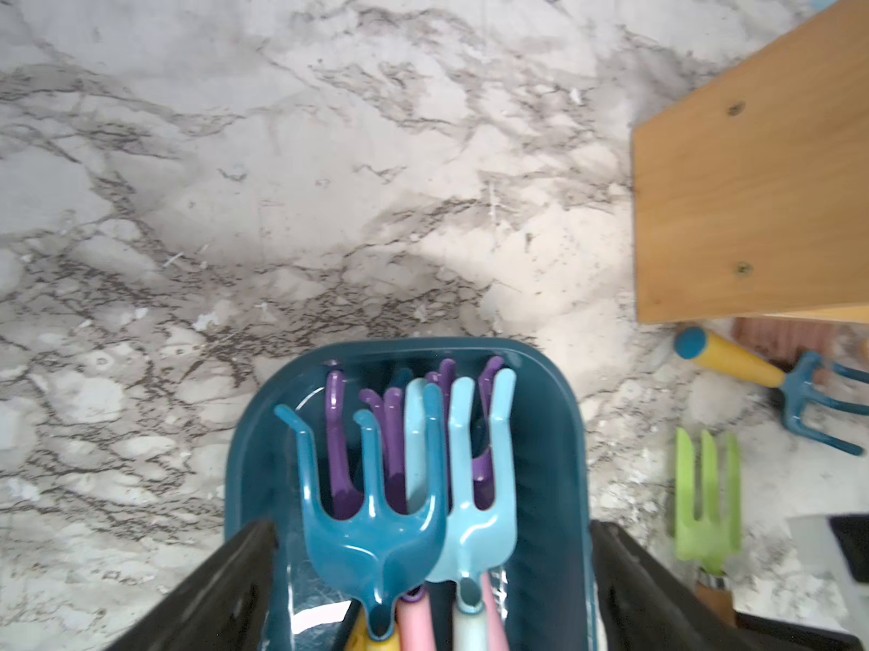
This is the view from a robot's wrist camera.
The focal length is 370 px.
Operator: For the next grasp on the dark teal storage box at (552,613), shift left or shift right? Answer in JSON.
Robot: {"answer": "right"}
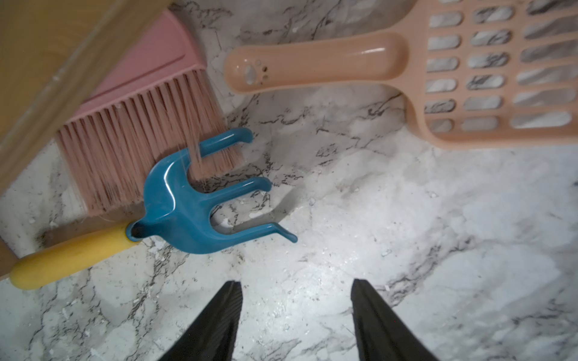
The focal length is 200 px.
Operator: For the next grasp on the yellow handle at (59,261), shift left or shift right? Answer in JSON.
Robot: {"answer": "left"}
